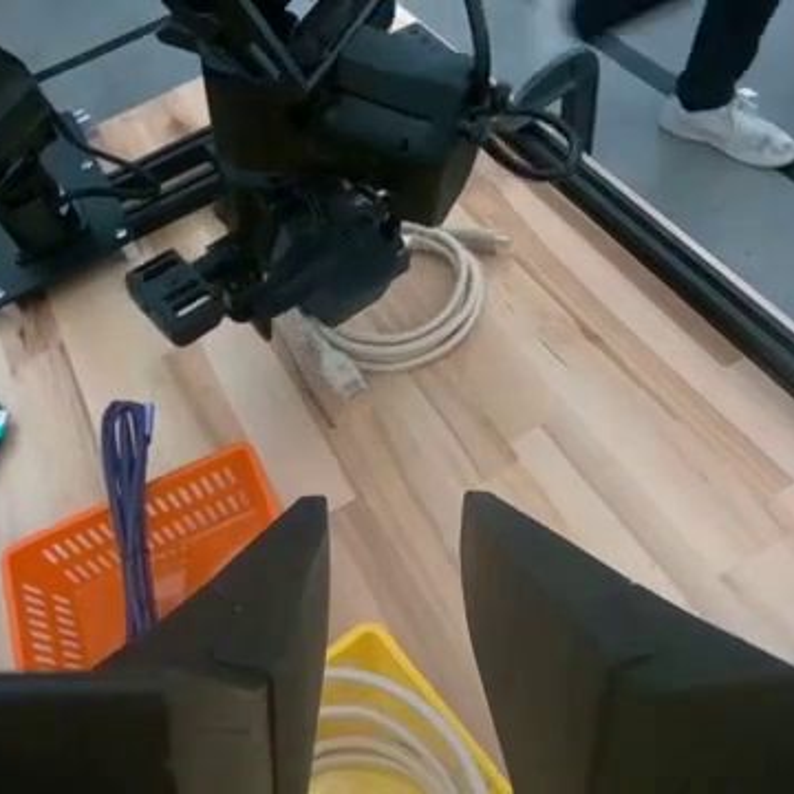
Approach-axis distance from fingertips to the orange basket at (212,503), please. (in millimetres) Number only.
283
Approach-axis distance from fingertips to the yellow basket at (369,651), please. (in millimetres) Number only.
180
If you want to line up with the orange basket at (212,503), is it a left or a right move?
left
